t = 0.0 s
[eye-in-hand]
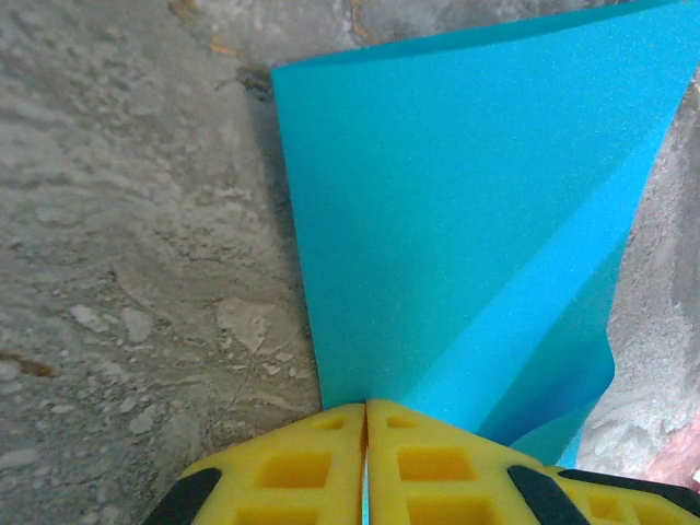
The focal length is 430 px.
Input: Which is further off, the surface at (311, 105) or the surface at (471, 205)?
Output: The surface at (471, 205).
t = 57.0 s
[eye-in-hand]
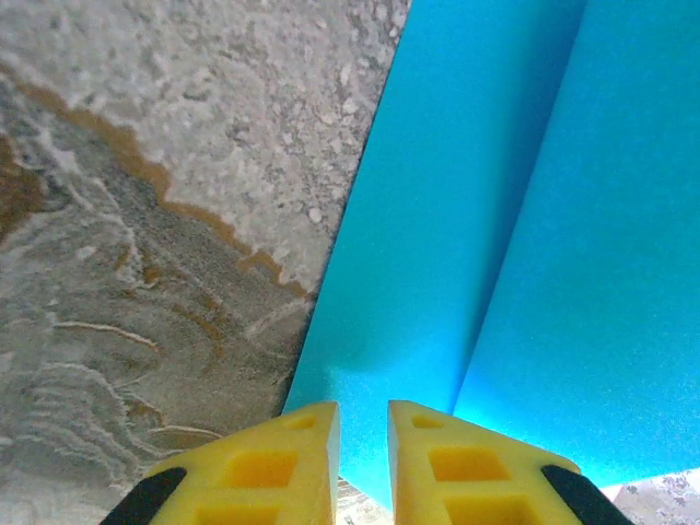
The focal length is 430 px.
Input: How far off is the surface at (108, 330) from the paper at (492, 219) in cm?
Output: Around 8.2 centimeters.
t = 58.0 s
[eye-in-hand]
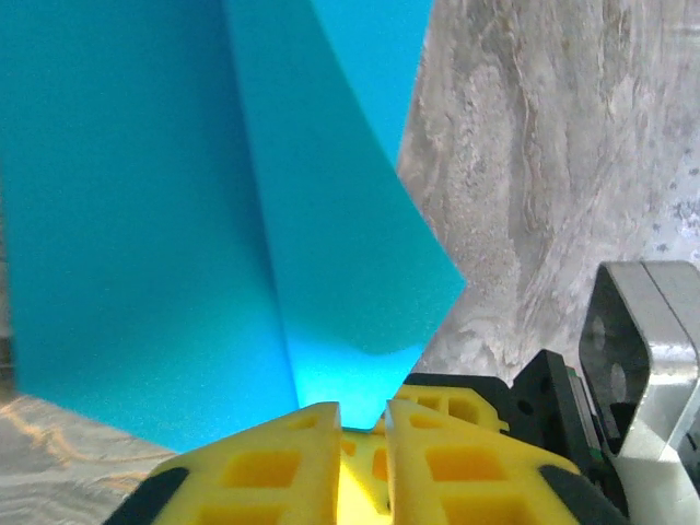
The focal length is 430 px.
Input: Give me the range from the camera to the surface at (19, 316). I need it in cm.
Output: Around 7.6 centimeters.
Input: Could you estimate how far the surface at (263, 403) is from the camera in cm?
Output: Around 12.6 centimeters.
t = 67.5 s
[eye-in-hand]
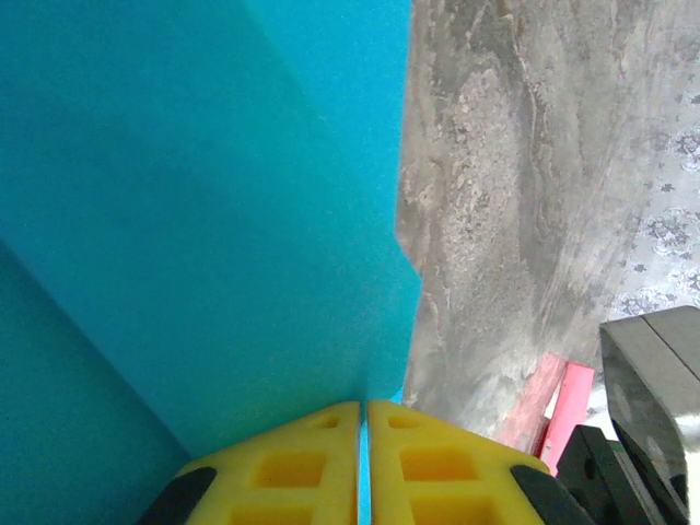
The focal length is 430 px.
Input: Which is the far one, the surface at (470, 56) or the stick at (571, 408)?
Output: The stick at (571, 408).
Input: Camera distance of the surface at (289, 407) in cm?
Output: Around 7.6 centimeters.
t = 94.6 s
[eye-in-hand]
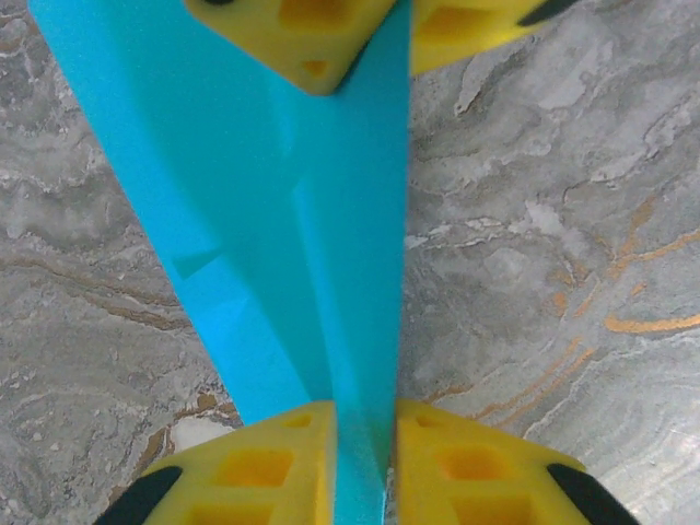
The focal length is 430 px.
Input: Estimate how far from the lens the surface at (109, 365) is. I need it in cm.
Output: Around 12.2 centimeters.
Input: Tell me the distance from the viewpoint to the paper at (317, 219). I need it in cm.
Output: Around 10.3 centimeters.
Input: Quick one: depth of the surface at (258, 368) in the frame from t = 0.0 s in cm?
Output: Around 7.3 centimeters.
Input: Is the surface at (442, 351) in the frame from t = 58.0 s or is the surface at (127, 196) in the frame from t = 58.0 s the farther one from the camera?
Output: The surface at (442, 351) in the frame from t = 58.0 s.
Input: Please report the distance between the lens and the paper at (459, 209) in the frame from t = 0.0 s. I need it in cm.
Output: Around 8.2 centimeters.
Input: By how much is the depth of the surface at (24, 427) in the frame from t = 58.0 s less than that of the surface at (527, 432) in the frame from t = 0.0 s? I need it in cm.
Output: 5.3 centimeters.
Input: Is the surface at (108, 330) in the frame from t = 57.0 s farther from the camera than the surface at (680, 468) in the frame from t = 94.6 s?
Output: No.
